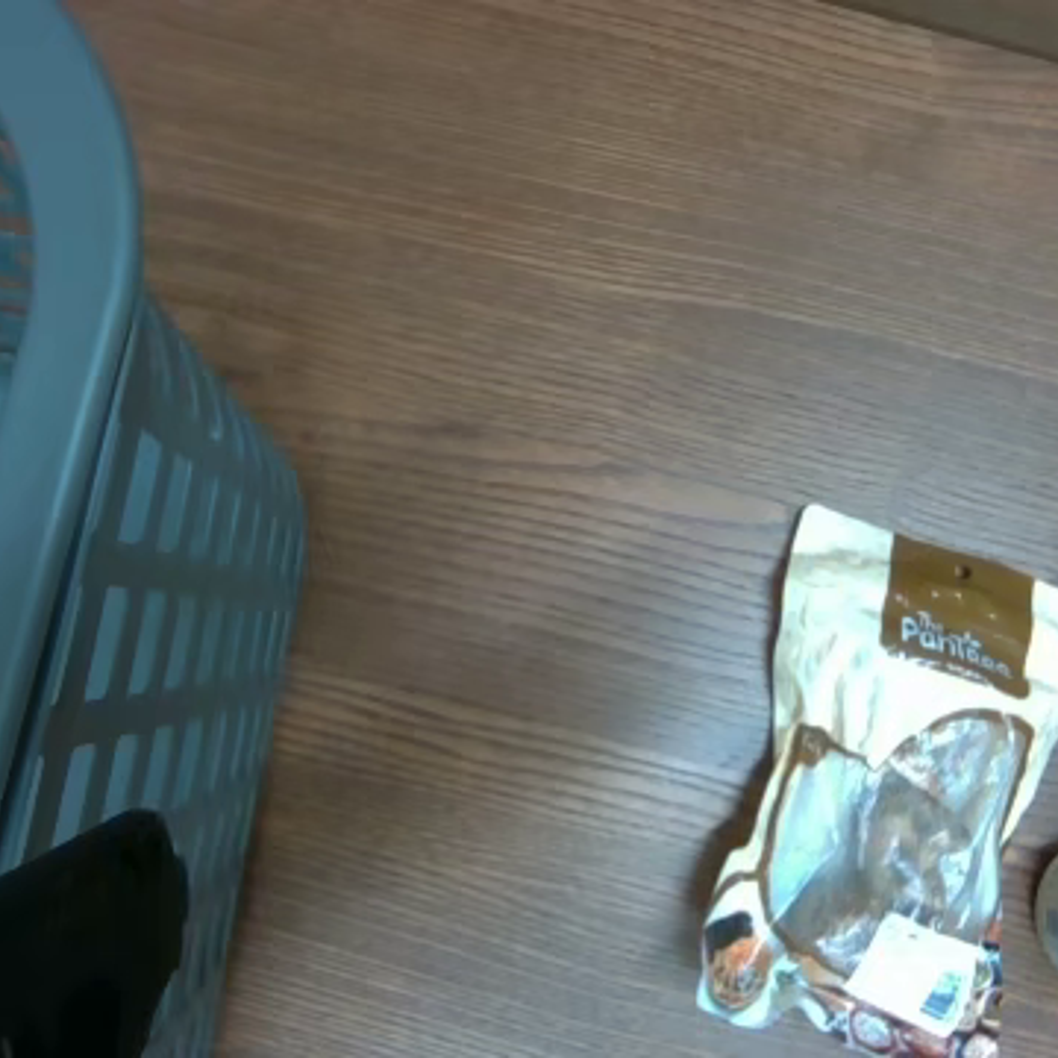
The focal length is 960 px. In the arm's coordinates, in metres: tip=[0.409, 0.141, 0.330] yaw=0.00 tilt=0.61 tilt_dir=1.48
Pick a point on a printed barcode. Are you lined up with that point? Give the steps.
Printed barcode: pixel (938, 1000)
Where the gripper would land if lowered vertically: (604, 717)
Offset right in the image ≈ 0.138 m
Offset up in the image ≈ -0.112 m
Image right, in the arm's axes = (cos(yaw), sin(yaw)) = (cos(0.00), sin(0.00)) = (1.000, 0.000)
Image up, in the arm's axes = (-sin(yaw), cos(yaw)) = (0.000, 1.000)
Move = offset right × image right + offset up × image up = 0.138 × (1.000, 0.000) + (-0.112) × (0.000, 1.000) = (0.138, -0.112) m
New position = tip + move = (0.409, 0.141) + (0.138, -0.112) = (0.547, 0.029) m
Length of the move = √(0.138² + (-0.112)²) = 0.178 m
Lined up (within 0.02 m)? 0.178 ≥ 0.02, so no
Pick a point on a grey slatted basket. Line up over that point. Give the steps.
Grey slatted basket: pixel (7, 504)
Where the gripper would land if lowered vertically: (604, 717)
Offset right in the image ≈ -0.102 m
Offset up in the image ≈ 0.046 m
Image right, in the arm's axes = (cos(yaw), sin(yaw)) = (cos(0.00), sin(0.00)) = (1.000, 0.000)
Image up, in the arm's axes = (-sin(yaw), cos(yaw)) = (0.000, 1.000)
Move = offset right × image right + offset up × image up = -0.102 × (1.000, 0.000) + 0.046 × (0.000, 1.000) = (-0.102, 0.046) m
New position = tip + move = (0.409, 0.141) + (-0.102, 0.046) = (0.307, 0.187) m
Length of the move = √((-0.102)² + 0.046²) = 0.112 m
Already lined up (within 0.02 m)? 0.112 ≥ 0.02, so no
